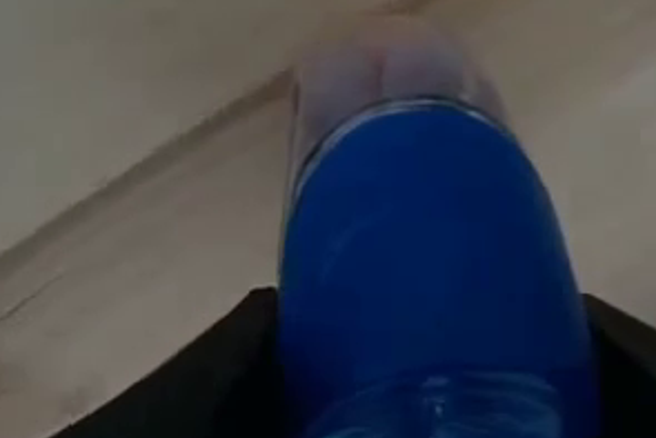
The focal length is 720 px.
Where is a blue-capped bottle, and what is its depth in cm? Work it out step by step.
Location: (432, 336)
Edges: (281, 305), (581, 305)
Size in pixels = 581 - 281 = 300 px
True size ≈ 3.6 cm
Depth = focal length · true size / size in pixels = 720 · 3.6 / 300 = 8.6 cm
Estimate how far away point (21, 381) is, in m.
0.178
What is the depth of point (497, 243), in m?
0.084
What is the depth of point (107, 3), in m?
0.141
